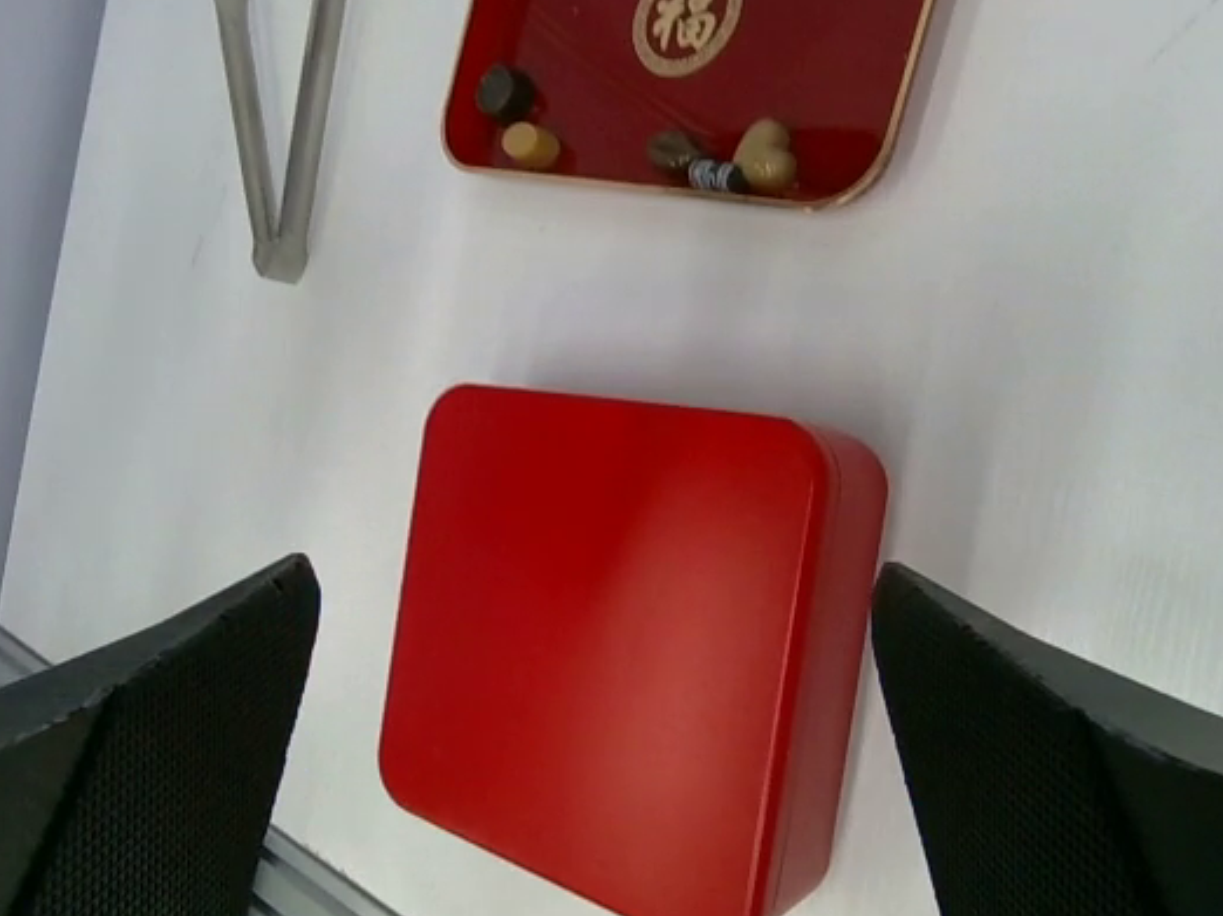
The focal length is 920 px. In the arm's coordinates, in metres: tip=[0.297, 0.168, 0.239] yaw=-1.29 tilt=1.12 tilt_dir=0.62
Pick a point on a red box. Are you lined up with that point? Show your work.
Red box: pixel (629, 654)
Spot straight below the gripper: (950, 588)
Offset right in the picture ≈ -0.096 m
Offset up in the picture ≈ -0.024 m
Picture right, in the arm's axes = (cos(yaw), sin(yaw)) = (cos(-1.29), sin(-1.29)) = (0.277, -0.961)
Picture up, in the arm's axes = (-sin(yaw), cos(yaw)) = (0.961, 0.277)
Move = offset right × picture right + offset up × picture up = -0.096 × (0.277, -0.961) + (-0.024) × (0.961, 0.277) = (-0.050, 0.086) m
Goal = tip + move = (0.297, 0.168) + (-0.050, 0.086) = (0.247, 0.254) m
Length of the move = √((-0.050)² + 0.086²) = 0.099 m
Lined up (within 0.02 m)? 0.099 ≥ 0.02, so no
